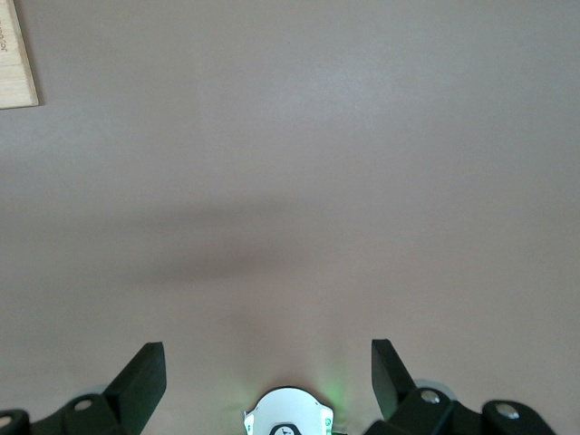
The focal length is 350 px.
Camera-to-pixel (370, 102) range? Tell me briefly.
About 59.7 cm from the camera.

Could you estimate how far pixel (291, 67) is from the camera? Answer in a sentence.
It's roughly 58.6 cm from the lens.

What's the depth of pixel (492, 415) in this frame? Answer in a sentence.
That's 9.4 cm.

